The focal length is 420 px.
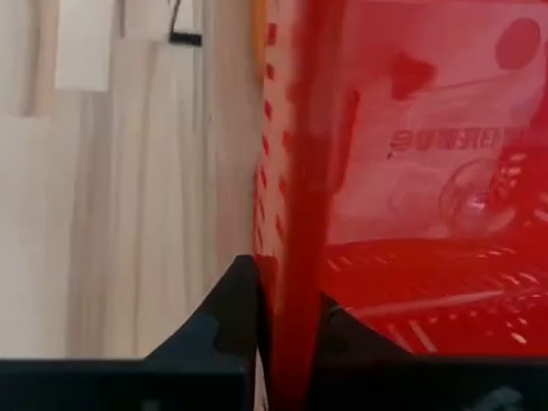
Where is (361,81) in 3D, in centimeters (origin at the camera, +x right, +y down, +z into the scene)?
(3.7, -5.3, 18.2)

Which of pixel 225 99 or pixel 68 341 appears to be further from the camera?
pixel 68 341

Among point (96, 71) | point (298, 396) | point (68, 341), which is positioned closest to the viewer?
point (298, 396)

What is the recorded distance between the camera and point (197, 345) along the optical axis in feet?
0.198

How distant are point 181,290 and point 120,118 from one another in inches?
5.85

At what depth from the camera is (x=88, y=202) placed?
1.004 ft

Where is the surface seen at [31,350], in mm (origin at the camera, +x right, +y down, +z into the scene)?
(-173, 104, 275)

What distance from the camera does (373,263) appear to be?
20.5 cm

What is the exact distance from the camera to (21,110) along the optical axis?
297 mm

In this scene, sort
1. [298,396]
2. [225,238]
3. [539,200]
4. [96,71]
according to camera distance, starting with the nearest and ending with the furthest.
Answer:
[298,396] < [225,238] < [539,200] < [96,71]

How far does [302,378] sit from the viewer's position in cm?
7.0

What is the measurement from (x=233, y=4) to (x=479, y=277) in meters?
0.186

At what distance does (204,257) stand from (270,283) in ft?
0.841

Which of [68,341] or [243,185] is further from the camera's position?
[68,341]

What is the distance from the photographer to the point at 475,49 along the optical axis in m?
0.194

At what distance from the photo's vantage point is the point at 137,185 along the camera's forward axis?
322 millimetres

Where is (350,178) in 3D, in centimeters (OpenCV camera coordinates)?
(3.4, -1.2, 19.5)

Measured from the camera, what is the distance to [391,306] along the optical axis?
7.91 inches

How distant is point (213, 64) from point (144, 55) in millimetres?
170

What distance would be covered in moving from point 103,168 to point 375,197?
8.53 inches

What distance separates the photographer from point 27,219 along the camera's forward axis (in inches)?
11.31

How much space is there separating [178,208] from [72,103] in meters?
0.121
